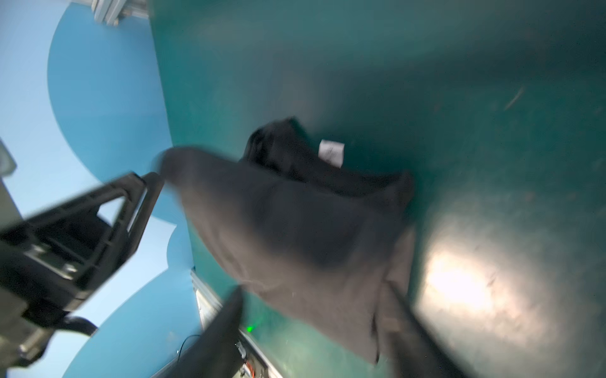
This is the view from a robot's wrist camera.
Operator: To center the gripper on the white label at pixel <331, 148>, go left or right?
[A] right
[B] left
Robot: A
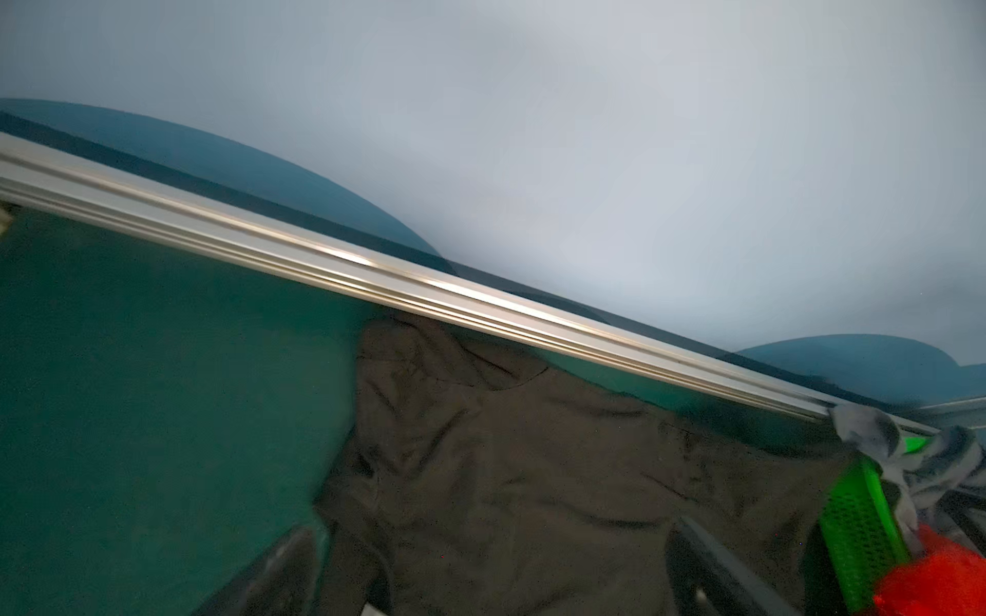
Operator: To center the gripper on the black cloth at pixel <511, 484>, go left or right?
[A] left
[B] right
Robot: B
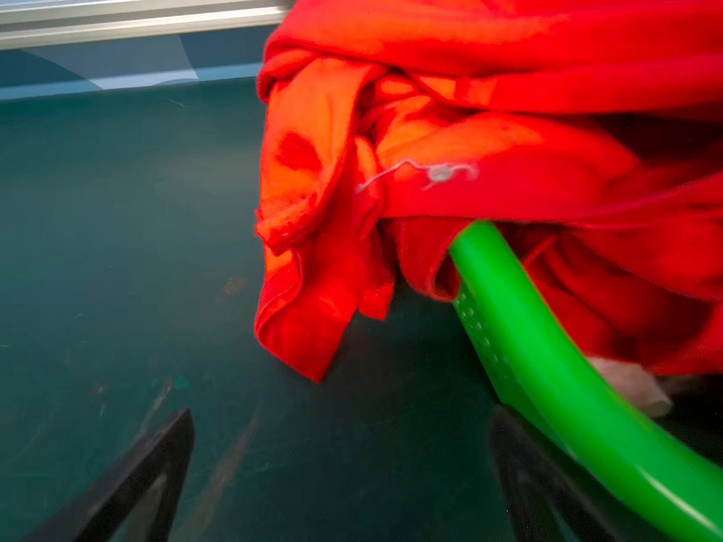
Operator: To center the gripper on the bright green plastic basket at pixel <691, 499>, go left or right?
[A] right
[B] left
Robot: A
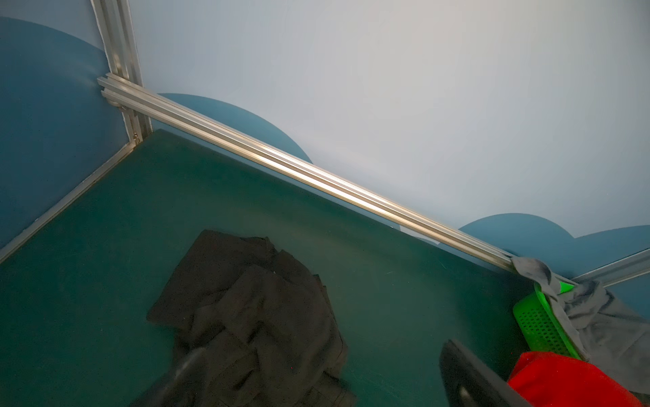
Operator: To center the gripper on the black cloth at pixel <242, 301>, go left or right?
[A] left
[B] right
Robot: A
